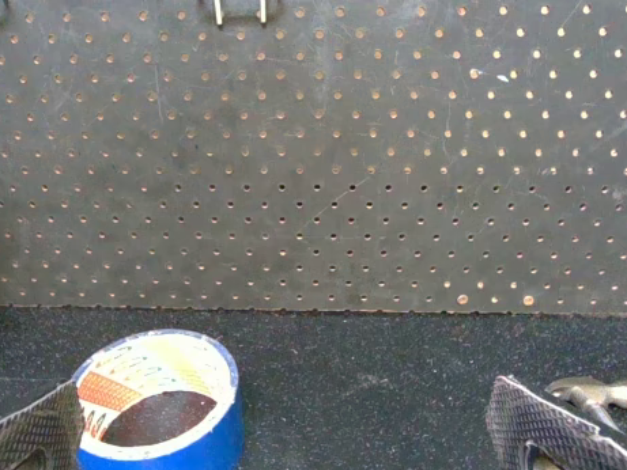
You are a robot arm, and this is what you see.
The arm's lateral step to align the jaws with the tape roll is 0.082m to the left.
Looking down the gripper's axis, the fingertips are behind the tape roll by 0.137m.
